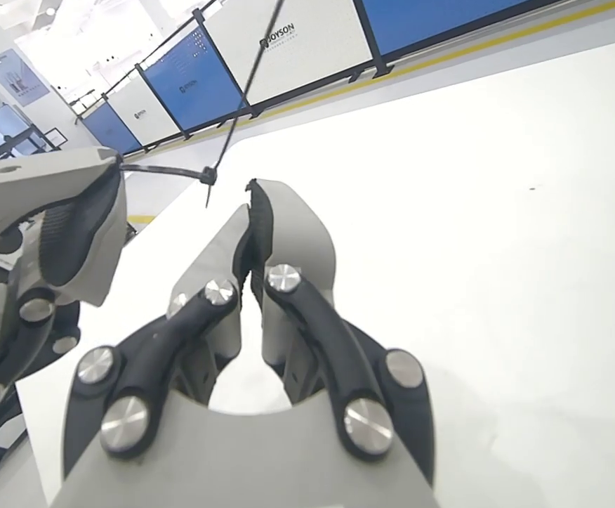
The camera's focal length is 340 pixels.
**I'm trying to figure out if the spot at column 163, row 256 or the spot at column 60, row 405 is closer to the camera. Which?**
spot at column 60, row 405

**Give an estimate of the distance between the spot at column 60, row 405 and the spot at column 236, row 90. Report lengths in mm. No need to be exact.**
3068

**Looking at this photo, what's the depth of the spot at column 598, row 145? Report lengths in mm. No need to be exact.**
260

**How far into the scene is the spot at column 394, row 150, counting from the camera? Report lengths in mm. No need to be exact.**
371

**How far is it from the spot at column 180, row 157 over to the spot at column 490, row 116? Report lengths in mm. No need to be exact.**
3273

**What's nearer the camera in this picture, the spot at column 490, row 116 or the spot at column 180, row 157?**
spot at column 490, row 116

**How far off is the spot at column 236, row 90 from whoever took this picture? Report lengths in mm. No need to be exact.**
2803

